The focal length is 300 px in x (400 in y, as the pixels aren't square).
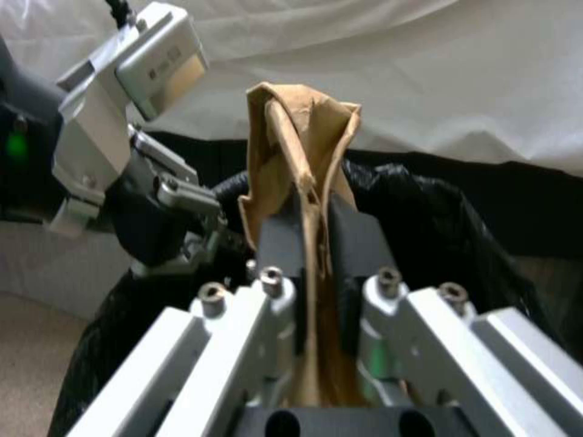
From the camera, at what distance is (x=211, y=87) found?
381 mm

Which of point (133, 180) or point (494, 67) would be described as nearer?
point (133, 180)

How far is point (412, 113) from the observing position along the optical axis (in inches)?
15.67

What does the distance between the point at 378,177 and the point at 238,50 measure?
26.1cm

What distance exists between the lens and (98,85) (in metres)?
0.121

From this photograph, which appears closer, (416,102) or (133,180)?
(133,180)

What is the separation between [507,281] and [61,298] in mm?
664

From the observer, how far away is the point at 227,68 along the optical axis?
0.373 meters

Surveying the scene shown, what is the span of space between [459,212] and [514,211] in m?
0.405

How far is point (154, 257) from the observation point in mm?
147

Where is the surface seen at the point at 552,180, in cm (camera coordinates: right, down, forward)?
(40.0, -4.5, 44.4)

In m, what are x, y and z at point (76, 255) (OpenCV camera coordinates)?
(-0.369, 0.046, 0.501)

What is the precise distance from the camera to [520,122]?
0.396 metres

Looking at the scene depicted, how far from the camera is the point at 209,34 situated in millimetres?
351

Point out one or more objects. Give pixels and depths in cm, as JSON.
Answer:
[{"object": "paper bag", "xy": [303, 139], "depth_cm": 11.9}, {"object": "bin", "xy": [437, 201], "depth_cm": 16.2}]

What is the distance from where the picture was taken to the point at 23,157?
4.40 inches

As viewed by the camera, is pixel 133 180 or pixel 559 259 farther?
pixel 559 259

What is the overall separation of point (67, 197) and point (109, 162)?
19mm
